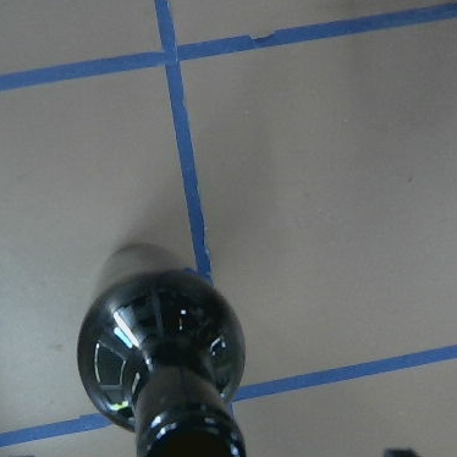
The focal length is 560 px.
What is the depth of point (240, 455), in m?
0.148
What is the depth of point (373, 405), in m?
0.410
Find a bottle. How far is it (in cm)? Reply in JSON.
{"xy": [159, 345], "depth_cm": 21.1}
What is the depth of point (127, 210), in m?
0.379
